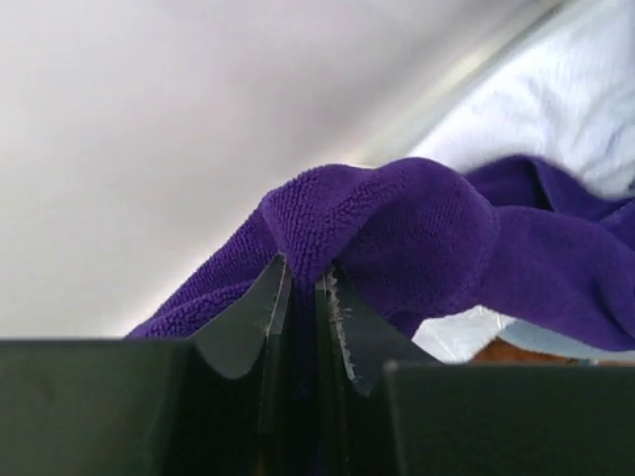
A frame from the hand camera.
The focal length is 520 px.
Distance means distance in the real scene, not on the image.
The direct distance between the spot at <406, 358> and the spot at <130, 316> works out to 0.497 meters.
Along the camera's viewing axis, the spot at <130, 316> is 0.527 meters out.
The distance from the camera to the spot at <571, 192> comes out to 0.302 meters.
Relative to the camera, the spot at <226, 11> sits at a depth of 0.279 meters.
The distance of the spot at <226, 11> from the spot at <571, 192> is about 0.224 meters.
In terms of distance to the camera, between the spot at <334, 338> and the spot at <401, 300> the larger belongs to the spot at <401, 300>.
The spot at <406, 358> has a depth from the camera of 0.078 meters.
